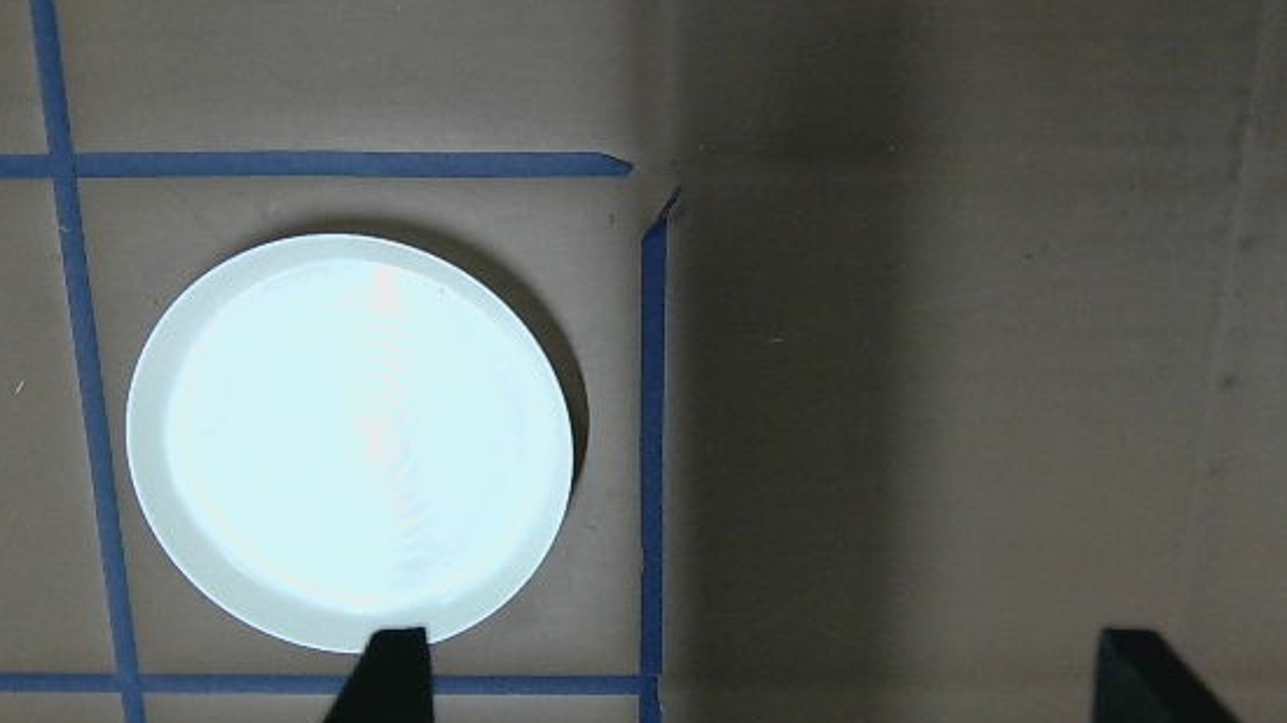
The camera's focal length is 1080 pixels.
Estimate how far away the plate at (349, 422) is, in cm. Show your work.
True size ≈ 18.5 cm
Edges: (132, 471), (565, 411)
Apparent size = √((565 - 132)² + (471 - 411)²) = 437 px
Distance from the camera = focal length × true size / apparent size = 1080 × 18.5 / 437 = 45.7 cm
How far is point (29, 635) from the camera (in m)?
0.489
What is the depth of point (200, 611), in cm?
48.5
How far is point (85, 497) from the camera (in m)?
0.472
